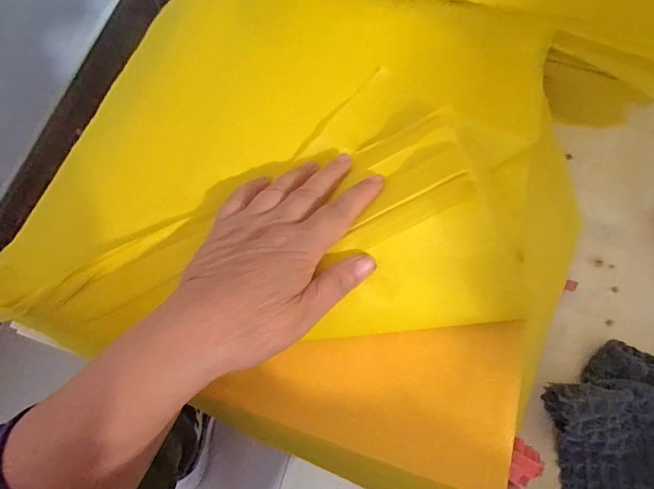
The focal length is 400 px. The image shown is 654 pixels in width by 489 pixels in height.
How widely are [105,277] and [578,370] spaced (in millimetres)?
375

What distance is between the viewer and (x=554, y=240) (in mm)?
304

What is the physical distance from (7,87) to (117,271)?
64.5 cm

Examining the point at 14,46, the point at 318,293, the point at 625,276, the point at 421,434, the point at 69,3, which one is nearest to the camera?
the point at 318,293

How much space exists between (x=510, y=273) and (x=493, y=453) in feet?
0.383

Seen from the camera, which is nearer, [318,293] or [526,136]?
[318,293]

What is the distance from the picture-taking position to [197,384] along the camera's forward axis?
0.212 meters

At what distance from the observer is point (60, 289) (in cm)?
26.9

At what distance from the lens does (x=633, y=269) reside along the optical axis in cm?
34.8

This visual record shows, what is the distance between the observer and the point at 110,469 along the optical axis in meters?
0.206

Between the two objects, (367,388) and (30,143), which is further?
(30,143)

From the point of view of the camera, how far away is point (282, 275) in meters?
0.222

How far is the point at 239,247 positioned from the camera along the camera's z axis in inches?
9.34

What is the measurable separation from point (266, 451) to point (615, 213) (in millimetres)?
621

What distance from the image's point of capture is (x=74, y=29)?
789 millimetres

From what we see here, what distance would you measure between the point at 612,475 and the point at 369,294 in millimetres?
241

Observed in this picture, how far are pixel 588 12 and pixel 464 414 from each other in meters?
0.299

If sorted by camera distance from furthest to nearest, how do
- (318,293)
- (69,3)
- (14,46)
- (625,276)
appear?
(69,3)
(14,46)
(625,276)
(318,293)

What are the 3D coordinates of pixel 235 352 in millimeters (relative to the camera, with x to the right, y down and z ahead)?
(-48, 57, 208)

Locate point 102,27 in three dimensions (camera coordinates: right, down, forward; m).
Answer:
(-0.462, -0.447, 0.833)

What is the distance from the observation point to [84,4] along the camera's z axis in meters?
0.786

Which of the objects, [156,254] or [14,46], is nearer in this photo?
[156,254]

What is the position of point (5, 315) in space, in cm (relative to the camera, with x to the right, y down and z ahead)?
(-22.3, 5.0, 27.7)
